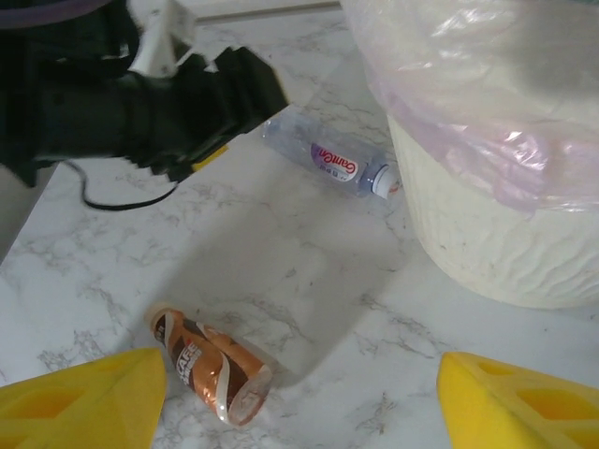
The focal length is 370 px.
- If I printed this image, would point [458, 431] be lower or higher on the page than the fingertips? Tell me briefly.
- Point [458, 431] is lower in the image.
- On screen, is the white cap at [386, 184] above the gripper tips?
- Yes.
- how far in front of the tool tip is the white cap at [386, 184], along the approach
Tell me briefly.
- Roughly 29.0 centimetres.
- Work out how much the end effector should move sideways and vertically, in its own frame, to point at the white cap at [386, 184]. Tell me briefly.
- Go 8.4 centimetres right and 4.5 centimetres down.
